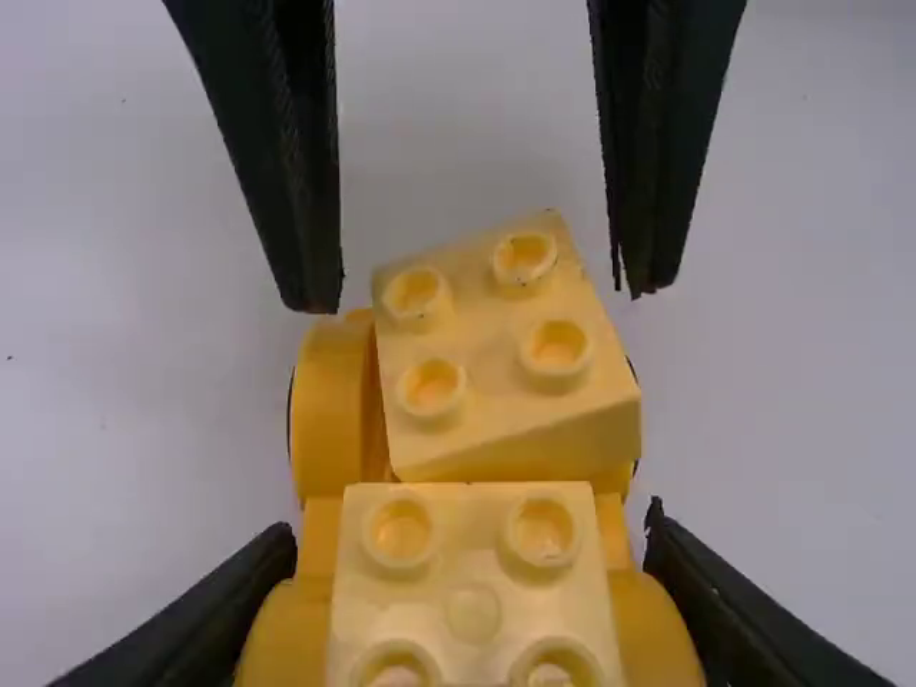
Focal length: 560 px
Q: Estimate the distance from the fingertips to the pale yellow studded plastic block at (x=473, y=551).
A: Around 30 millimeters to the pale yellow studded plastic block at (x=473, y=551).
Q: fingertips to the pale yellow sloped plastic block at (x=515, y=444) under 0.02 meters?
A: No
